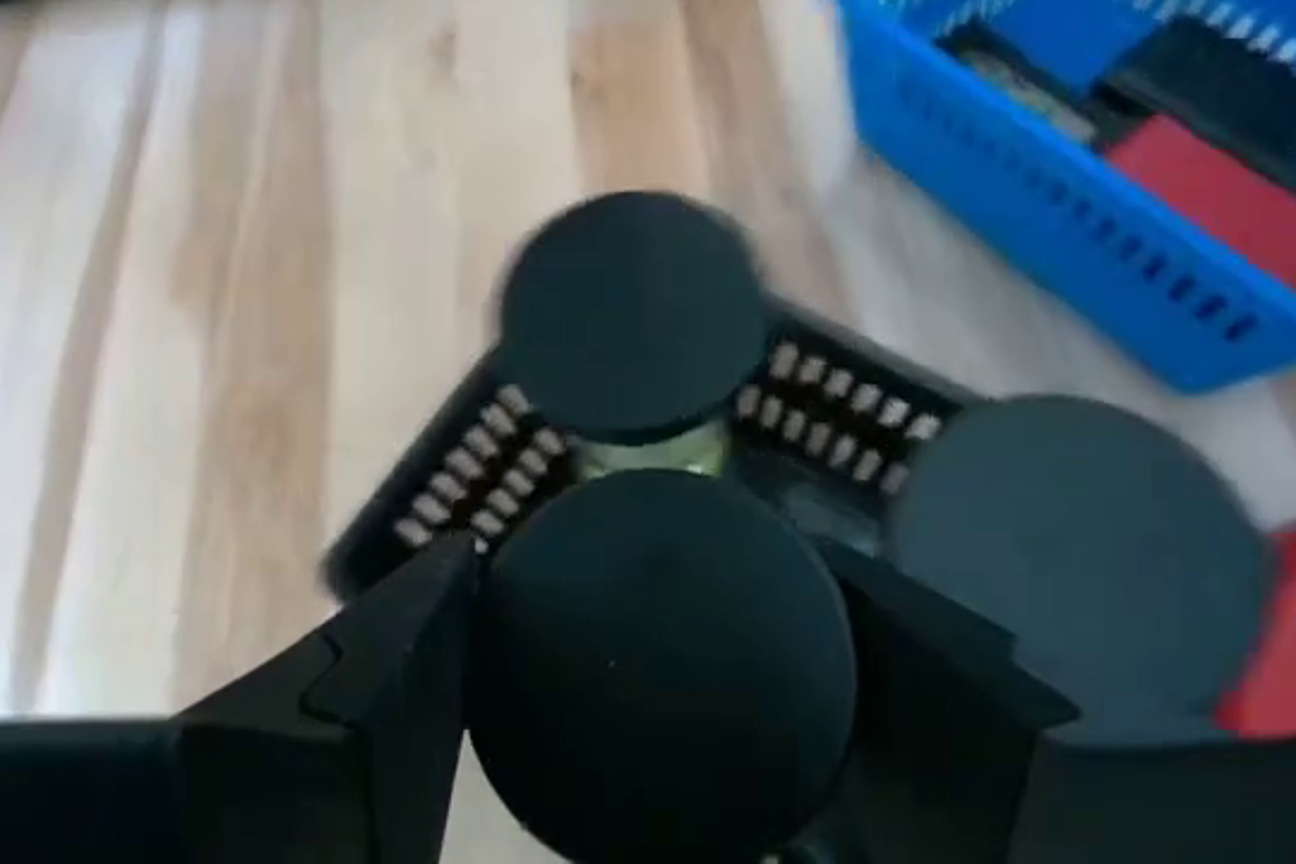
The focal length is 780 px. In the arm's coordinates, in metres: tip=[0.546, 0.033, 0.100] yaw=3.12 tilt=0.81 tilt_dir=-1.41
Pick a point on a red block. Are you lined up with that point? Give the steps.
Red block: at (1215, 178)
Going straight down, the gripper lands at: (644, 569)
Error right in the picture ~ 0.148 m
Error up in the picture ~ 0.120 m
Picture right, in the arm's axes = (cos(yaw), sin(yaw)) = (cos(3.12), sin(3.12)) = (-1.000, 0.022)
Picture up, in the arm's axes = (-sin(yaw), cos(yaw)) = (-0.022, -1.000)
Move = error right * picture right + error up * picture up = 0.148 * (-1.000, 0.022) + 0.120 * (-0.022, -1.000) = (-0.151, -0.117) m
Goal = tip + move = (0.546, 0.033) + (-0.151, -0.117) = (0.395, -0.084) m
Distance to move = sqrt((-0.151)**2 + (-0.117)**2) = 0.191 m
Lined up (within 0.02 m)? 0.191 >= 0.02, so no
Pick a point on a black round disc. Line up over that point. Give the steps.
Black round disc: at (651, 627)
Going straight down, the gripper lands at: (644, 569)
Error right in the picture ~ 0.002 m
Error up in the picture ~ -0.011 m
Picture right, in the arm's axes = (cos(yaw), sin(yaw)) = (cos(3.12), sin(3.12)) = (-1.000, 0.022)
Picture up, in the arm's axes = (-sin(yaw), cos(yaw)) = (-0.022, -1.000)
Move = error right * picture right + error up * picture up = 0.002 * (-1.000, 0.022) + (-0.011) * (-0.022, -1.000) = (-0.002, 0.011) m
Goal = tip + move = (0.546, 0.033) + (-0.002, 0.011) = (0.544, 0.044) m
Distance to move = sqrt((-0.002)**2 + 0.011**2) = 0.011 m
Lined up to begin with (within 0.02 m)? 0.011 < 0.02, so yes
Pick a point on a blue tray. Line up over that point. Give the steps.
Blue tray: at (1047, 193)
Going straight down, the gripper lands at: (644, 569)
Error right in the picture ~ 0.099 m
Error up in the picture ~ 0.108 m
Picture right, in the arm's axes = (cos(yaw), sin(yaw)) = (cos(3.12), sin(3.12)) = (-1.000, 0.022)
Picture up, in the arm's axes = (-sin(yaw), cos(yaw)) = (-0.022, -1.000)
Move = error right * picture right + error up * picture up = 0.099 * (-1.000, 0.022) + 0.108 * (-0.022, -1.000) = (-0.101, -0.106) m
Goal = tip + move = (0.546, 0.033) + (-0.101, -0.106) = (0.445, -0.073) m
Distance to move = sqrt((-0.101)**2 + (-0.106)**2) = 0.146 m
Lined up to begin with (within 0.02 m)? 0.146 >= 0.02, so no
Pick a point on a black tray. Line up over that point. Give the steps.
Black tray: at (426, 490)
Going straight down, the gripper lands at: (644, 569)
Error right in the picture ~ -0.055 m
Error up in the picture ~ 0.037 m
Picture right, in the arm's axes = (cos(yaw), sin(yaw)) = (cos(3.12), sin(3.12)) = (-1.000, 0.022)
Picture up, in the arm's axes = (-sin(yaw), cos(yaw)) = (-0.022, -1.000)
Move = error right * picture right + error up * picture up = -0.055 * (-1.000, 0.022) + 0.037 * (-0.022, -1.000) = (0.054, -0.038) m
Goal = tip + move = (0.546, 0.033) + (0.054, -0.038) = (0.600, -0.005) m
Distance to move = sqrt(0.054**2 + (-0.038)**2) = 0.066 m
Lined up to begin with (within 0.02 m)? 0.066 >= 0.02, so no
